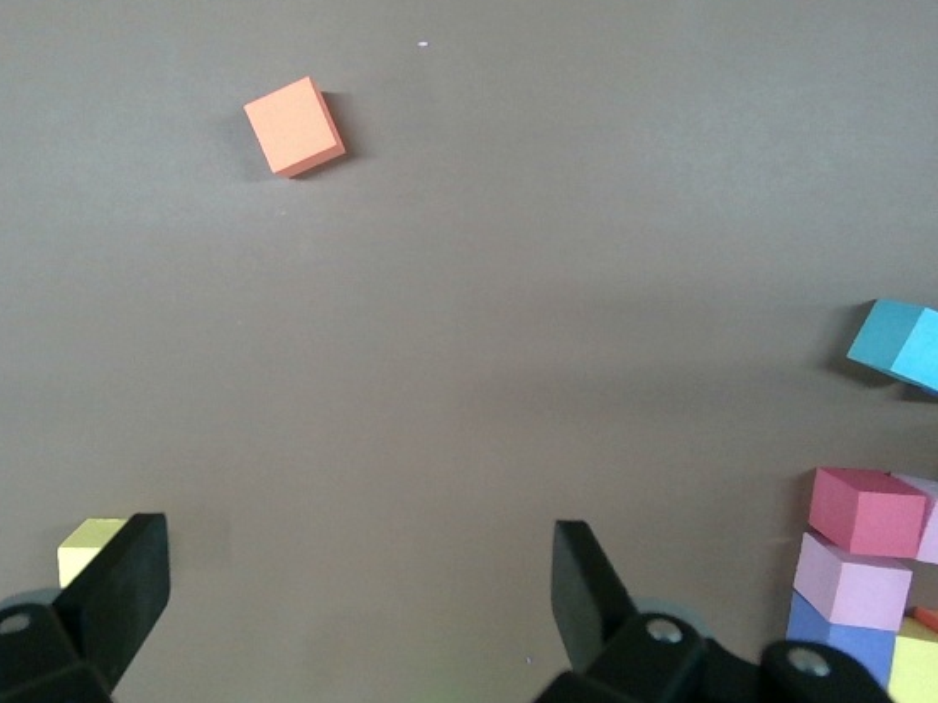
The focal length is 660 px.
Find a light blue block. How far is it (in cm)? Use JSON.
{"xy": [864, 644], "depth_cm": 58.7}
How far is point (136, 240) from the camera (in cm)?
61.5
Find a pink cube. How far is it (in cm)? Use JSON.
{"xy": [913, 480], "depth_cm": 61.6}
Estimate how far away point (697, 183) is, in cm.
59.6
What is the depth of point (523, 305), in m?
0.61
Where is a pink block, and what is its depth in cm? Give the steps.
Location: (867, 511)
Endpoints: (861, 553), (873, 471)
Size in pixels = sqrt((873 - 861)**2 + (553 - 471)**2) = 83 px
True size ~ 7.9 cm
Distance = focal length * true size / size in pixels = 660 * 7.9 / 83 = 62.8 cm
